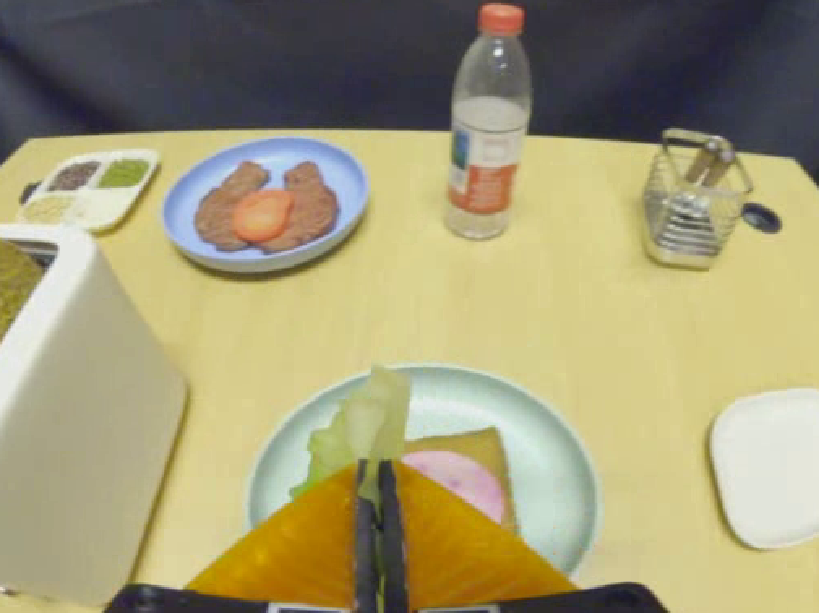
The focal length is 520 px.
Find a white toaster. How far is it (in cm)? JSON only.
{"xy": [7, 487], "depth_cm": 14.9}
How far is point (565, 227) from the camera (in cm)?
49.8
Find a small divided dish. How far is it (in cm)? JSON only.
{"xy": [86, 192], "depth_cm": 52.7}
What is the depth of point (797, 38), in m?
0.569
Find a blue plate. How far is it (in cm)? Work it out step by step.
Position in the image: (281, 151)
Endpoints: (165, 231), (365, 181)
Apparent size = √((365 - 165)² + (231 - 181)²) = 206 px
True size ≈ 21.0 cm
Depth = focal length × true size / apparent size = 520 × 21.0 / 206 = 53.0 cm
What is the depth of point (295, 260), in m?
0.443
